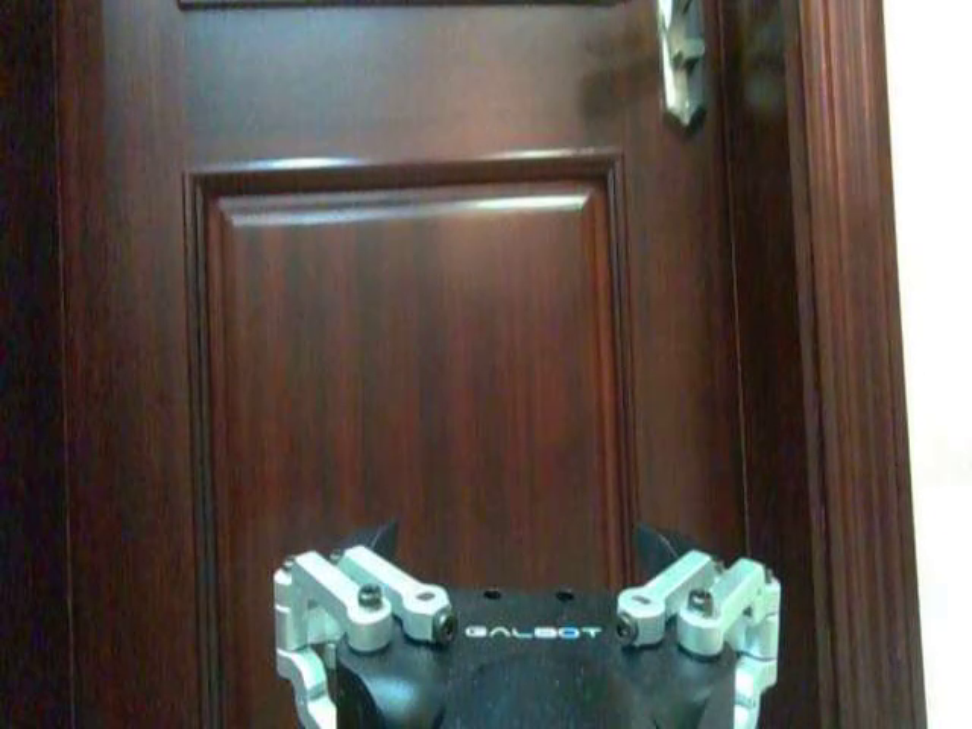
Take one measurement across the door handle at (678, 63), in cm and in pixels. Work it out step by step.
Actual size ≈ 3.8 cm
Edges: (662, 65), (700, 62)
Size in pixels = √((700 - 662)² + (65 - 62)²) = 38 px
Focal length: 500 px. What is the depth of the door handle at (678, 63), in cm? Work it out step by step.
Depth = focal length × actual size / size in pixels = 500 × 3.8 / 38 = 50.0 cm
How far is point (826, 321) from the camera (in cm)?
41.4
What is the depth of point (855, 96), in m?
0.415
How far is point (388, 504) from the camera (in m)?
0.492
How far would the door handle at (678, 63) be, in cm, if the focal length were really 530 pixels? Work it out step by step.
Depth = focal length × actual size / size in pixels = 530 × 3.8 / 38 = 53.0 cm
